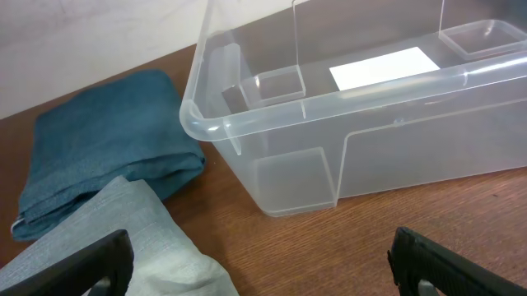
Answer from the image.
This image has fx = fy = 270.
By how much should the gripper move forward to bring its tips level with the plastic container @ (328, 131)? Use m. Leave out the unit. 0.086
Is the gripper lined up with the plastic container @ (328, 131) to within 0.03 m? nope
